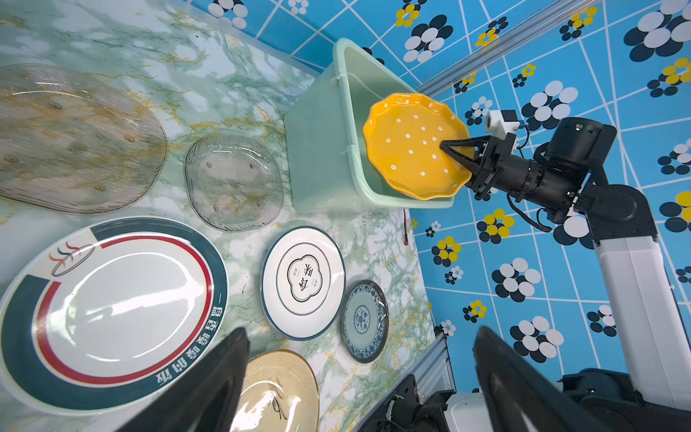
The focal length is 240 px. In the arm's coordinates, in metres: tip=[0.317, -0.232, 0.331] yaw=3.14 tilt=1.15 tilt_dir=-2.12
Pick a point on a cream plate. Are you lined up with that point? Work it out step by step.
Cream plate: pixel (279, 396)
Going straight down, the gripper lands at: (152, 328)
Error right in the picture ≈ 0.181 m
Error up in the picture ≈ -0.091 m
Picture right, in the arm's axes = (cos(yaw), sin(yaw)) = (cos(3.14), sin(3.14)) = (-1.000, 0.002)
Picture up, in the arm's axes = (-sin(yaw), cos(yaw)) = (-0.002, -1.000)
Move = error right × picture right + error up × picture up = 0.181 × (-1.000, 0.002) + (-0.091) × (-0.002, -1.000) = (-0.181, 0.091) m
New position = tip + move = (0.317, -0.232) + (-0.181, 0.091) = (0.136, -0.141) m
Length of the move = √((-0.181)² + 0.091²) = 0.203 m
Lined up (within 0.02 m)? 0.203 ≥ 0.02, so no
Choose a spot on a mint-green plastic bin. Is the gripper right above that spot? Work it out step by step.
Mint-green plastic bin: pixel (334, 177)
Going straight down, the gripper lands at: (152, 328)
Error right in the picture ≈ 0.137 m
Error up in the picture ≈ 0.190 m
Picture right, in the arm's axes = (cos(yaw), sin(yaw)) = (cos(3.14), sin(3.14)) = (-1.000, 0.002)
Picture up, in the arm's axes = (-sin(yaw), cos(yaw)) = (-0.002, -1.000)
Move = error right × picture right + error up × picture up = 0.137 × (-1.000, 0.002) + 0.190 × (-0.002, -1.000) = (-0.137, -0.190) m
New position = tip + move = (0.317, -0.232) + (-0.137, -0.190) = (0.180, -0.422) m
Length of the move = √((-0.137)² + (-0.190)²) = 0.234 m
Lined up (within 0.02 m)? 0.234 ≥ 0.02, so no
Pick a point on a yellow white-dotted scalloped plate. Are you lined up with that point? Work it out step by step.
Yellow white-dotted scalloped plate: pixel (409, 123)
Going straight down, the gripper lands at: (152, 328)
Error right in the picture ≈ 0.238 m
Error up in the picture ≈ 0.308 m
Picture right, in the arm's axes = (cos(yaw), sin(yaw)) = (cos(3.14), sin(3.14)) = (-1.000, 0.002)
Picture up, in the arm's axes = (-sin(yaw), cos(yaw)) = (-0.002, -1.000)
Move = error right × picture right + error up × picture up = 0.238 × (-1.000, 0.002) + 0.308 × (-0.002, -1.000) = (-0.239, -0.308) m
New position = tip + move = (0.317, -0.232) + (-0.239, -0.308) = (0.078, -0.540) m
Length of the move = √((-0.239)² + (-0.308)²) = 0.390 m
Lined up (within 0.02 m)? 0.390 ≥ 0.02, so no
